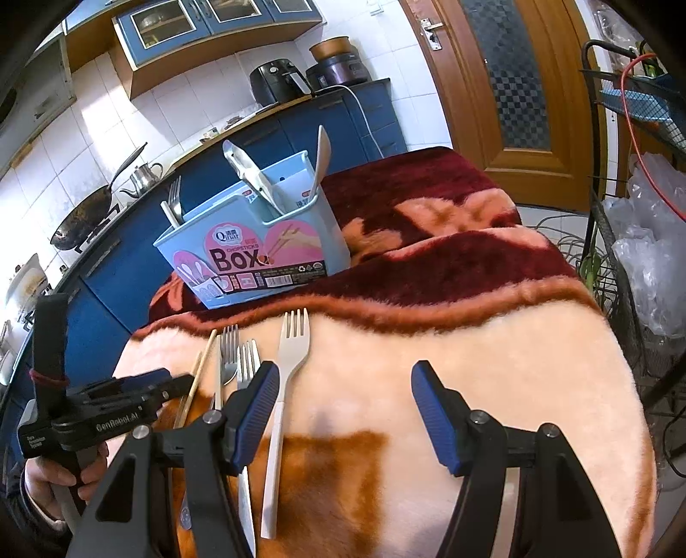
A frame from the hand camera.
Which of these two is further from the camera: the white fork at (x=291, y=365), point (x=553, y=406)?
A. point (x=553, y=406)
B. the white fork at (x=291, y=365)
B
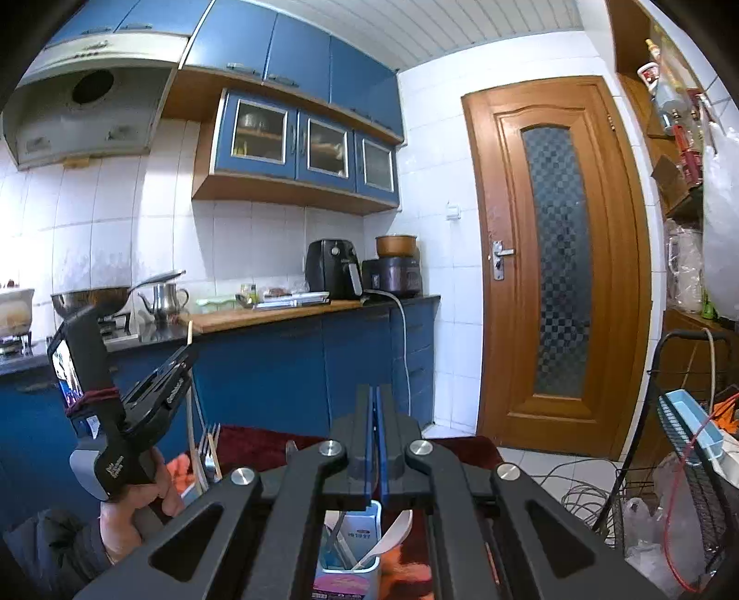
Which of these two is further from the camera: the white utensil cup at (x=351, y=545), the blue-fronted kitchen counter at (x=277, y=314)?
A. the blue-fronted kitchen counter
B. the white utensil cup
A
